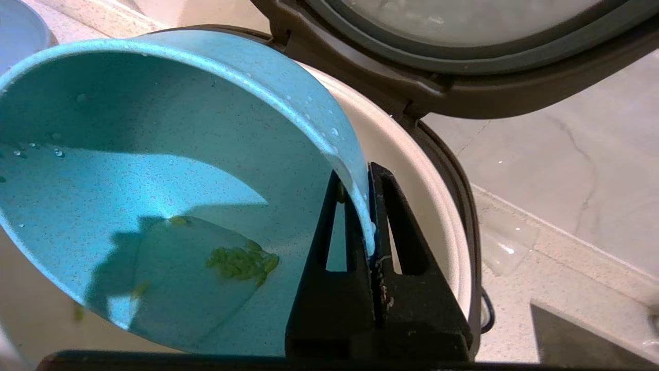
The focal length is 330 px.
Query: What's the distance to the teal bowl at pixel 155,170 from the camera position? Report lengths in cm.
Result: 13.8 centimetres
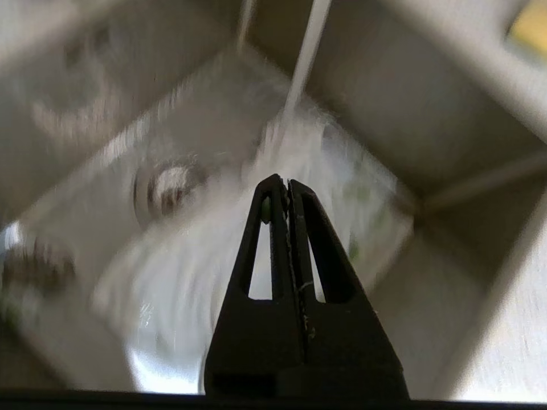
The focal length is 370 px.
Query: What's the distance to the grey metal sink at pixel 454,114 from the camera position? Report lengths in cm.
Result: 44.2 centimetres
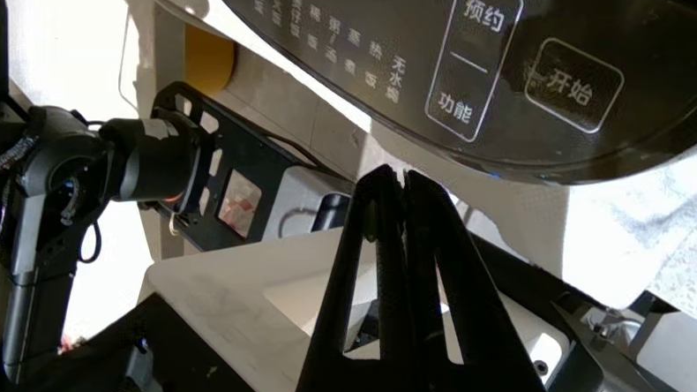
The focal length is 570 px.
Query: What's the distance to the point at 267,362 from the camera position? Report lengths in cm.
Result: 25.1 centimetres
